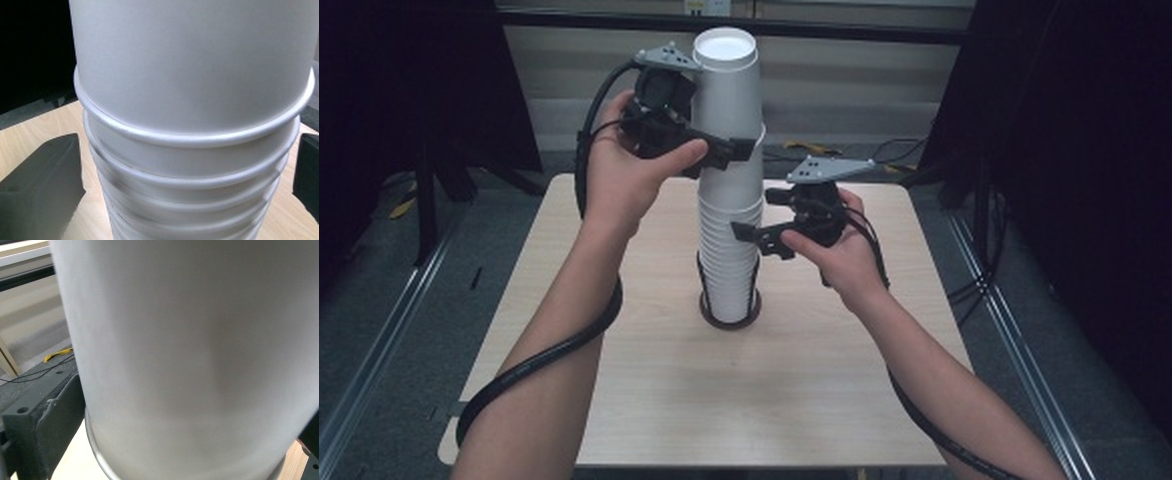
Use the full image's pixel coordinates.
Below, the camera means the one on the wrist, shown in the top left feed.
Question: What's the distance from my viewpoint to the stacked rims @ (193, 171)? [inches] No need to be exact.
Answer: 3 in.

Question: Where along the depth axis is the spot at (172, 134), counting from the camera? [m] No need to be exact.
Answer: 0.06 m.

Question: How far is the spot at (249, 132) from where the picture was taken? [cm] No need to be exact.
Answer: 6 cm.

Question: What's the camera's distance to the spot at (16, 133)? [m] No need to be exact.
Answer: 0.49 m.

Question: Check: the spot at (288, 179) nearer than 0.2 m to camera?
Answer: No.

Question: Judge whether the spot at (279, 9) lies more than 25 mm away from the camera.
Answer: Yes.

